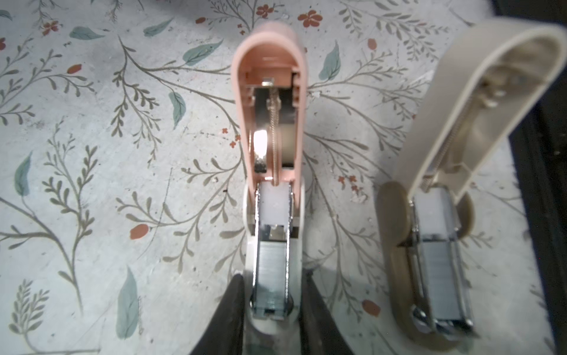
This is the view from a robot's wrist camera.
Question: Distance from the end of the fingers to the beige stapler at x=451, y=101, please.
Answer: Something like 9.5 centimetres.

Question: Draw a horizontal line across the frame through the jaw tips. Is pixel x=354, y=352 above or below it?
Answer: In the frame, pixel x=354, y=352 is below the jaw tips.

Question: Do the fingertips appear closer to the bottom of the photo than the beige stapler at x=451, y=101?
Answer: Yes.

